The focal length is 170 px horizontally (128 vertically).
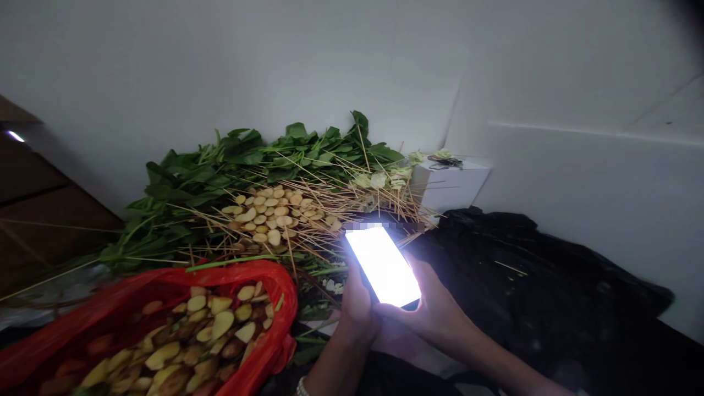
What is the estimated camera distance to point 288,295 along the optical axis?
0.899 ft

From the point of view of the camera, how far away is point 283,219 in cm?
38.9

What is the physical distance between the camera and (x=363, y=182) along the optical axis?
0.568m

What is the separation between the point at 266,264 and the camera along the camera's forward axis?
31.7cm

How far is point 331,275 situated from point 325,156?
40.2cm

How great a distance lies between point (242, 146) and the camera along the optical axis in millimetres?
433

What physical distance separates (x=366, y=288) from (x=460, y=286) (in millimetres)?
226

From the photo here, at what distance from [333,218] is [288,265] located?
0.543ft

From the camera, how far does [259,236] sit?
365 millimetres

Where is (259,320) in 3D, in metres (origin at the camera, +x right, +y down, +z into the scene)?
(-0.159, 0.255, 0.275)

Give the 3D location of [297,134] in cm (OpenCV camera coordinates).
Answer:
(-18.4, -26.4, 51.7)

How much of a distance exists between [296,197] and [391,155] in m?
0.350

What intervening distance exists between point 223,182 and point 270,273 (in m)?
0.329

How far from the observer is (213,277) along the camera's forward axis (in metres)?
0.294

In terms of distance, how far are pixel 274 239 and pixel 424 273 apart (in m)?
0.310

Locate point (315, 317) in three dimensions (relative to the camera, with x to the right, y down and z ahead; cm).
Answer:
(-7.2, 26.6, 29.3)

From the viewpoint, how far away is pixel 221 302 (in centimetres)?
28.4

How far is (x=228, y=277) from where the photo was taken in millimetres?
293
